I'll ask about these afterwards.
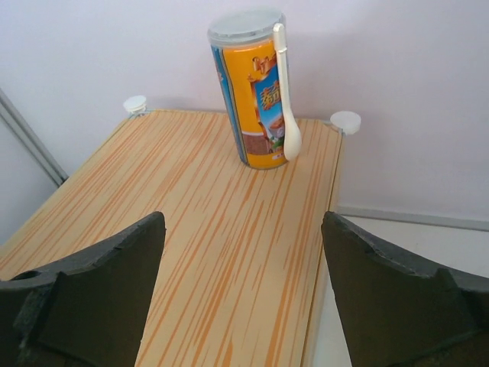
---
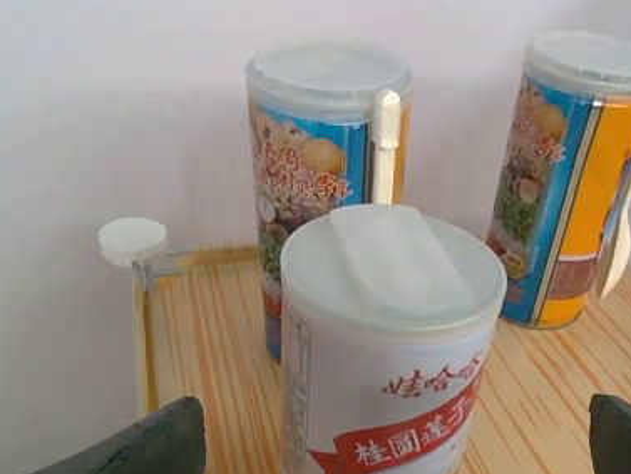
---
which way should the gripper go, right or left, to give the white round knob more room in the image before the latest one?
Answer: Left.
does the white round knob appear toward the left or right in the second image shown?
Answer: Left.
